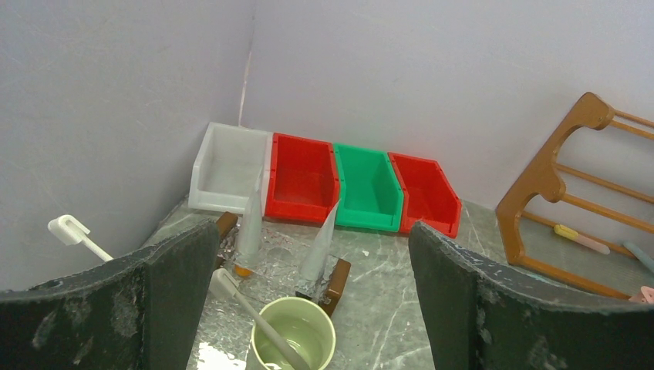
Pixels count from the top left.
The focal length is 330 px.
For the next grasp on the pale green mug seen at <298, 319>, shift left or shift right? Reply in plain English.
With the gripper as reference, the pale green mug seen at <298, 319> sits to the left.
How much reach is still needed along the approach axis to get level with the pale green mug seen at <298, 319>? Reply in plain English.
The approach depth from the fingertips to the pale green mug seen at <298, 319> is about 4cm.
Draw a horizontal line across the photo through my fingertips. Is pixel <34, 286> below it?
Yes.
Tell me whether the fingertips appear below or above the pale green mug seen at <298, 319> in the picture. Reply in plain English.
The fingertips appear above the pale green mug seen at <298, 319> in the picture.
